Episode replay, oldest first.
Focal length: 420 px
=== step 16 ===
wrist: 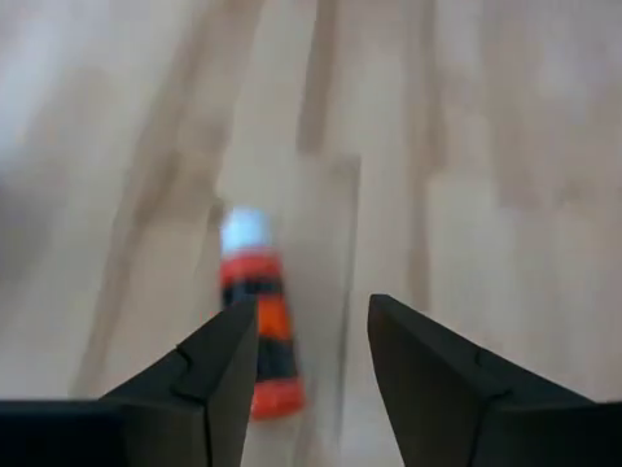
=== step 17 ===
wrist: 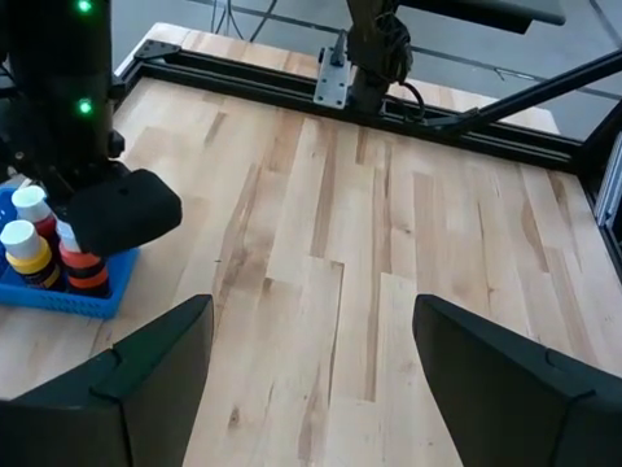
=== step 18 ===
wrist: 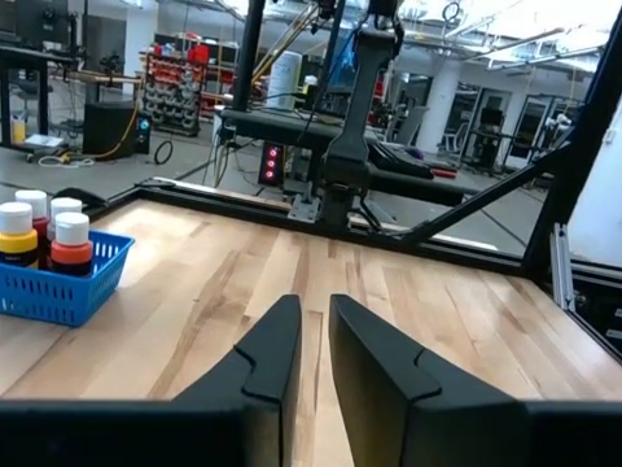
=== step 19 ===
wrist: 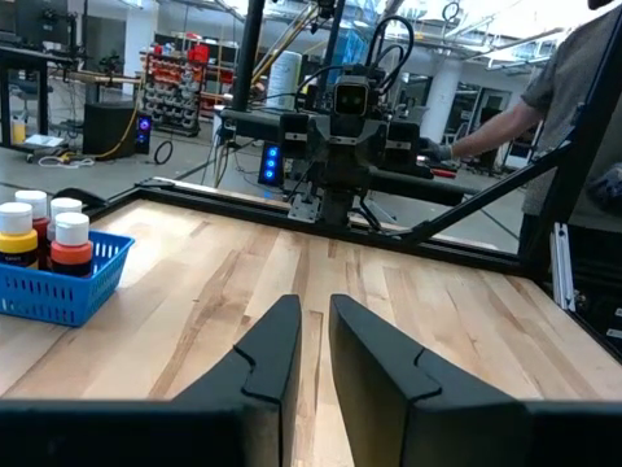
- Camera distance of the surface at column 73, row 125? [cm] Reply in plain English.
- The camera's distance to the surface at column 73, row 125 comes out to 440.8 cm.
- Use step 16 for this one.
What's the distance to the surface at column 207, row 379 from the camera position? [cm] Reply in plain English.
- Measured from the camera, the surface at column 207, row 379 is 6.2 cm away.
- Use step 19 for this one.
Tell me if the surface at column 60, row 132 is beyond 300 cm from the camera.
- Yes.
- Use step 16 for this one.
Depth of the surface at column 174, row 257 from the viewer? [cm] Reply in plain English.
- From where the picture was taken, the surface at column 174, row 257 is about 24.1 cm away.
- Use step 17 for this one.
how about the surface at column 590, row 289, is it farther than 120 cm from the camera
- No.
